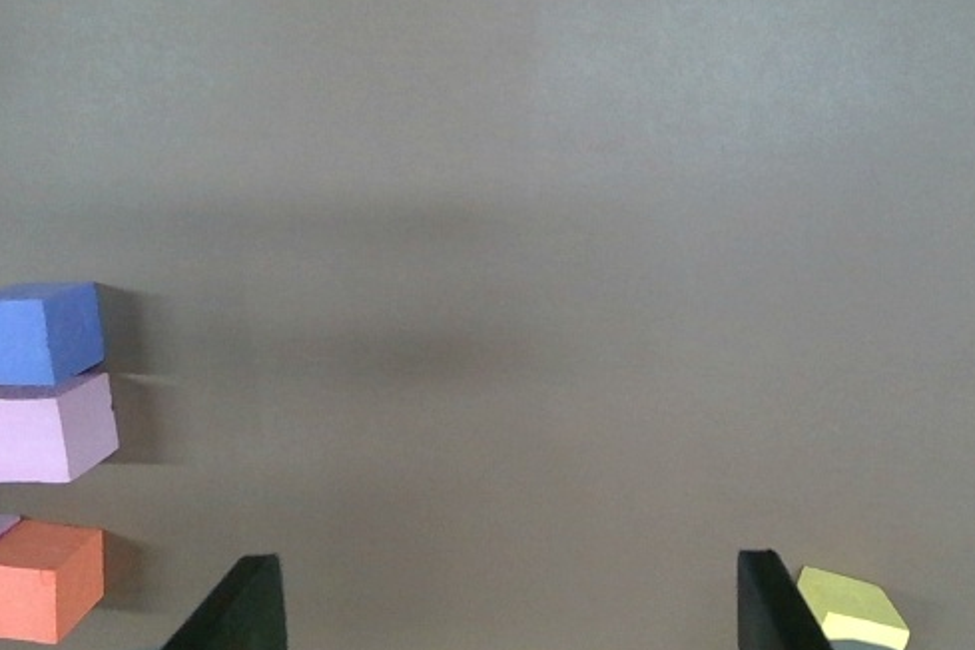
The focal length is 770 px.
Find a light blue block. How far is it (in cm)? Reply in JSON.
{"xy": [32, 335], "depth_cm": 50.6}
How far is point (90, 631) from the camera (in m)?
0.620
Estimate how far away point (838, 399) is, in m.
0.562
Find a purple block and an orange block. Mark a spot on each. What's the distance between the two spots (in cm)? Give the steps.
Purple block: pixel (42, 435), depth ≈ 51.8 cm
Orange block: pixel (36, 579), depth ≈ 54.4 cm
Offset across the image ≈ 10.9 cm
Depth offset = 54.4 − 51.8 = 2.6 cm
Distance = √(offset across the image² + depth offset²) = √(10.9² + 2.6²) = 11.2 cm
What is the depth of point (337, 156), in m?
0.536
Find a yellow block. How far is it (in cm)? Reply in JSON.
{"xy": [852, 609], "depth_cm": 55.0}
